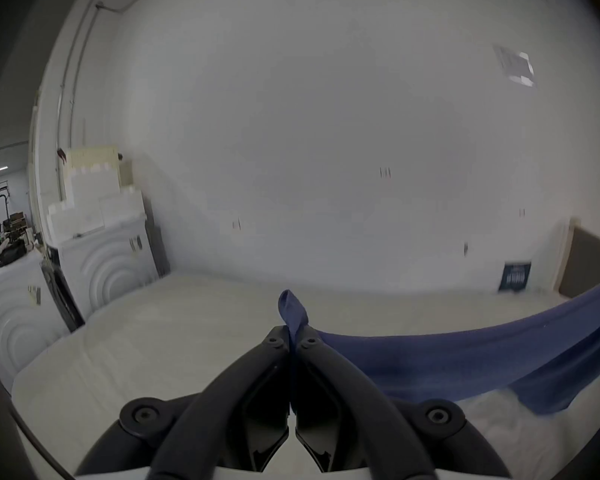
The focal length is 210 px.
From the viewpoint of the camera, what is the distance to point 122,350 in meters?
0.46

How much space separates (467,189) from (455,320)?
0.45 metres

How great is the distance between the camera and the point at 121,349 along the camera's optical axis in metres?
0.46

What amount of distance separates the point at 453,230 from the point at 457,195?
0.13m

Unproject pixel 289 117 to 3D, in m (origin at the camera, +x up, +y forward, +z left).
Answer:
(0.466, 0.724, 0.036)

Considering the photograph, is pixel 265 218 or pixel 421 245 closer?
pixel 421 245

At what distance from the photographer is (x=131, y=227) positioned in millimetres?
922

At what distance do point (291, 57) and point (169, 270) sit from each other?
1.44 meters

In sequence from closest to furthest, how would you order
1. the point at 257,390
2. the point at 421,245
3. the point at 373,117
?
1. the point at 257,390
2. the point at 373,117
3. the point at 421,245

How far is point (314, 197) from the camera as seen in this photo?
79.4cm

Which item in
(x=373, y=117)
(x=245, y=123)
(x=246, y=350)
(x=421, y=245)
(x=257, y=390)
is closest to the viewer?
(x=257, y=390)

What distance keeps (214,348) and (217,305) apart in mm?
231

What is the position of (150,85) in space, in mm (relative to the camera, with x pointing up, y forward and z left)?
(987, 880, 949)

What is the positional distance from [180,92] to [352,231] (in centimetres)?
112.1

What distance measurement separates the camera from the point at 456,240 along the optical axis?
660mm

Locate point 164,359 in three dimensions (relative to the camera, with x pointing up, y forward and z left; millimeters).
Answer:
(-344, 461, 382)

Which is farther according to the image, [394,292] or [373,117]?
[394,292]

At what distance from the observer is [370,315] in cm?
64.9

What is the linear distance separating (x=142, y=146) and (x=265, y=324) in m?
1.32

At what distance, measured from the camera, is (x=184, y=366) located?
44.9cm

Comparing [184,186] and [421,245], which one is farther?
[184,186]

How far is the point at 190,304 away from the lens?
2.432 ft

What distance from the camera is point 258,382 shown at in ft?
0.21
